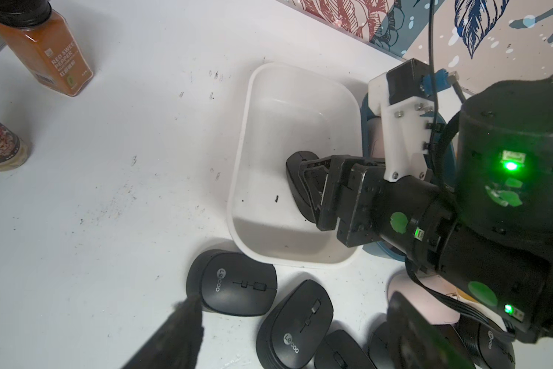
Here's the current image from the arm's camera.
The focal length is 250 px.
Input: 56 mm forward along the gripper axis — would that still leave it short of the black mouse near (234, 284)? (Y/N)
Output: Y
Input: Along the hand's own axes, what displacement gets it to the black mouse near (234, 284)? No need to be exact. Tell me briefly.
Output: Go 6 cm left, 13 cm down and 12 cm forward.
